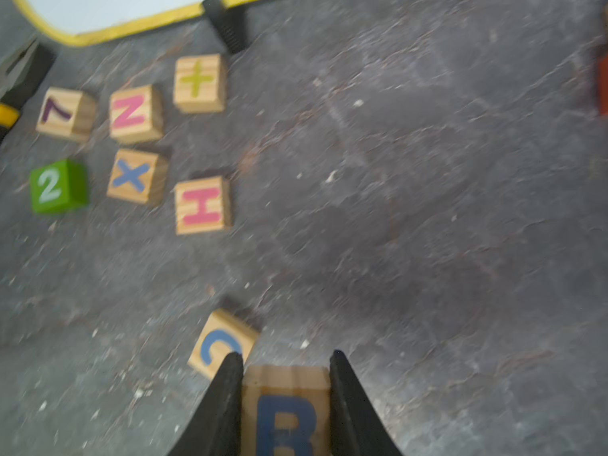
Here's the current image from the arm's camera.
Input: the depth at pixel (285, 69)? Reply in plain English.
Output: Roughly 0.180 meters from the viewpoint.
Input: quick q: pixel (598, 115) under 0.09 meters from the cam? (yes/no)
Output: No.
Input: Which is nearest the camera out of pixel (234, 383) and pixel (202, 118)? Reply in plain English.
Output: Pixel (234, 383) sits closer.
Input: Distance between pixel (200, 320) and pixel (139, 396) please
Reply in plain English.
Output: It's about 0.060 meters.
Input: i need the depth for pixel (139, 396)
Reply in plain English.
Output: Pixel (139, 396) sits about 0.169 meters away.
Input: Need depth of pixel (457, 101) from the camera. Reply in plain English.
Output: 0.167 meters, roughly.
